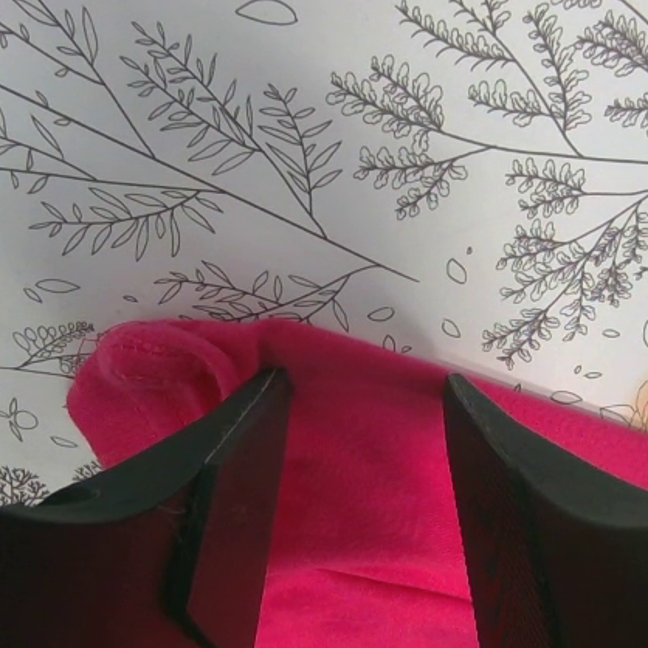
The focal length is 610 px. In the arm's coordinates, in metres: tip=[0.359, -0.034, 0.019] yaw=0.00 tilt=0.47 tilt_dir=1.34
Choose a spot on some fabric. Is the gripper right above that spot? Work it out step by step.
Fabric: at (366, 589)
Going straight down, the gripper lands at: (360, 383)
Offset right in the image ≈ 0.001 m
Offset up in the image ≈ -0.064 m
Image right, in the arm's axes = (cos(yaw), sin(yaw)) = (cos(0.00), sin(0.00)) = (1.000, 0.000)
Image up, in the arm's axes = (-sin(yaw), cos(yaw)) = (0.000, 1.000)
Move = offset right × image right + offset up × image up = 0.001 × (1.000, 0.000) + (-0.064) × (0.000, 1.000) = (0.001, -0.064) m
Target = tip + move = (0.359, -0.034) + (0.001, -0.064) = (0.360, -0.098) m
Distance to move = √(0.001² + (-0.064)²) = 0.064 m
Lined up (within 0.02 m)? 0.064 ≥ 0.02, so no
